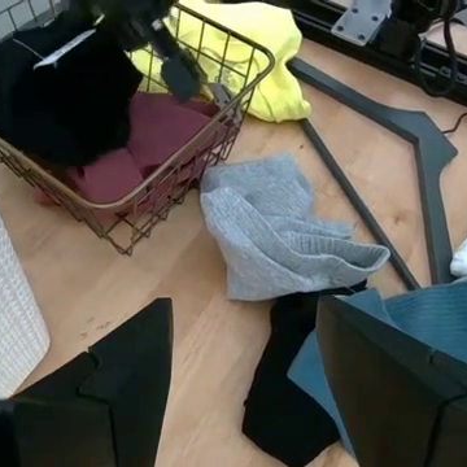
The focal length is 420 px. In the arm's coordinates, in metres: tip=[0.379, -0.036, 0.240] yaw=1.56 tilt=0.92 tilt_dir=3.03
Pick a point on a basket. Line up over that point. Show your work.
Basket: at (123, 219)
Spot straight below the gripper: (177, 436)
Gap right in the image: about -0.057 m
Gap up in the image: about 0.188 m
Image right, in the arm's axes = (cos(yaw), sin(yaw)) = (cos(1.56), sin(1.56)) = (0.011, 1.000)
Image up, in the arm's axes = (-sin(yaw), cos(yaw)) = (-1.000, 0.011)
Move = gap right * image right + gap up * image up = -0.057 * (0.011, 1.000) + 0.188 * (-1.000, 0.011) = (-0.189, -0.055) m
Goal = tip + move = (0.379, -0.036) + (-0.189, -0.055) = (0.190, -0.091) m
Length of the move = sqrt((-0.189)^2 + (-0.055)^2) = 0.197 m
Lined up already (within 0.02 m)? 0.197 >= 0.02, so no
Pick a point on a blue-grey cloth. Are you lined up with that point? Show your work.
Blue-grey cloth: at (454, 315)
Spot straight below the gripper: (177, 436)
Gap right in the image: about 0.218 m
Gap up in the image: about 0.083 m
Image right, in the arm's axes = (cos(yaw), sin(yaw)) = (cos(1.56), sin(1.56)) = (0.011, 1.000)
Image up, in the arm's axes = (-sin(yaw), cos(yaw)) = (-1.000, 0.011)
Move = gap right * image right + gap up * image up = 0.218 * (0.011, 1.000) + 0.083 * (-1.000, 0.011) = (-0.081, 0.219) m
Goal = tip + move = (0.379, -0.036) + (-0.081, 0.219) = (0.298, 0.183) m
Length of the move = sqrt((-0.081)^2 + 0.219^2) = 0.233 m
Lined up (within 0.02 m)? 0.233 >= 0.02, so no
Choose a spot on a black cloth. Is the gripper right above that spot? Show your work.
Black cloth: at (53, 108)
Spot straight below the gripper: (177, 436)
Gap right in the image: about -0.118 m
Gap up in the image: about 0.240 m
Image right, in the arm's axes = (cos(yaw), sin(yaw)) = (cos(1.56), sin(1.56)) = (0.011, 1.000)
Image up, in the arm's axes = (-sin(yaw), cos(yaw)) = (-1.000, 0.011)
Move = gap right * image right + gap up * image up = -0.118 * (0.011, 1.000) + 0.240 * (-1.000, 0.011) = (-0.241, -0.115) m
Goal = tip + move = (0.379, -0.036) + (-0.241, -0.115) = (0.138, -0.151) m
Length of the move = sqrt((-0.241)^2 + (-0.115)^2) = 0.267 m
Lined up (within 0.02 m)? 0.267 >= 0.02, so no
